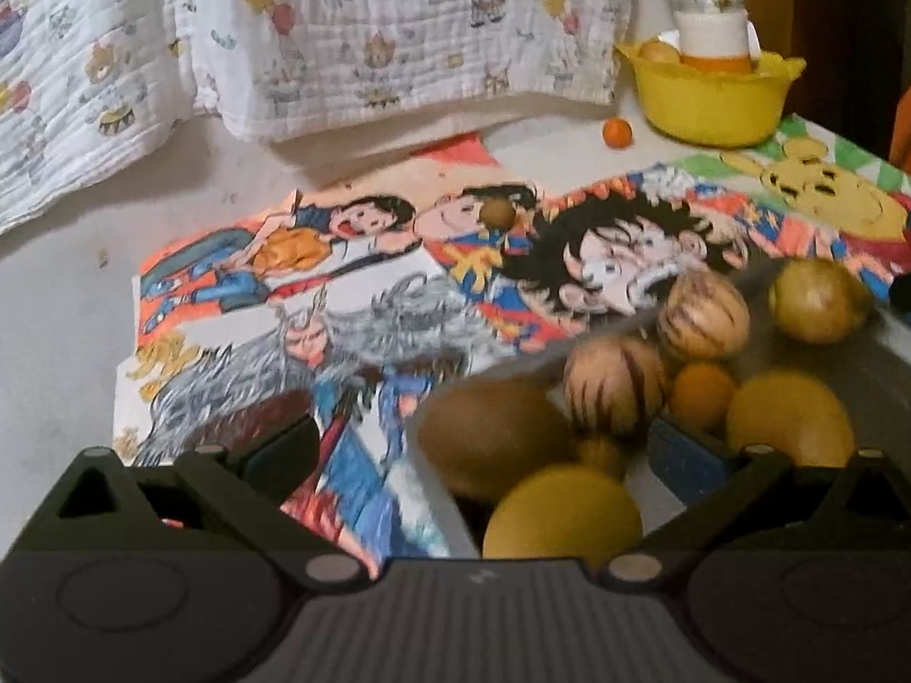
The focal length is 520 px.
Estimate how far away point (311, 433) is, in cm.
12.4
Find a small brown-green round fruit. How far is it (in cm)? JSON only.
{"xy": [817, 301], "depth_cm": 25.1}
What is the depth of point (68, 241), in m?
0.385
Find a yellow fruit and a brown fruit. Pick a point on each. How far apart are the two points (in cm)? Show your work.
Yellow fruit: at (569, 509), depth ≈ 16.6 cm
Brown fruit: at (484, 434), depth ≈ 20.7 cm
Difference across the image ≈ 3.4 cm
Depth difference = 20.7 − 16.6 = 4.1 cm
Distance = √(difference across the image² + depth difference²) = √(3.4² + 4.1²) = 5.3 cm
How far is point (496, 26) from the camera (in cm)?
47.8
